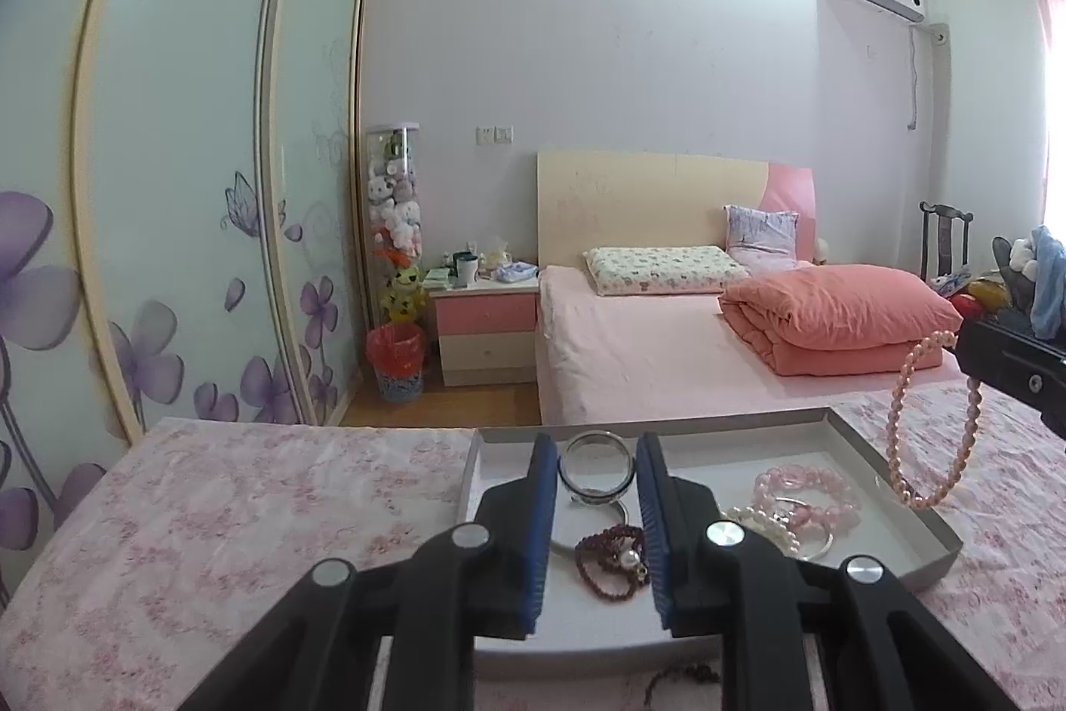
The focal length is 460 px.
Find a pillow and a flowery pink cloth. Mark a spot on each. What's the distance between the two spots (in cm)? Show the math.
Pillow: at (618, 269), depth ~ 185.5 cm
Flowery pink cloth: at (278, 504), depth ~ 29.1 cm
Gap in the image plane ~ 52.4 cm
Depth gap = 185.5 - 29.1 = 156.4 cm
Straight-line distance = sqrt(gap in the image plane**2 + depth gap**2) = sqrt(52.4**2 + 156.4**2) = 164.9 cm
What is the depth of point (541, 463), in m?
0.106
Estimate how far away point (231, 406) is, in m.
0.966
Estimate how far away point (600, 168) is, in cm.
207.6
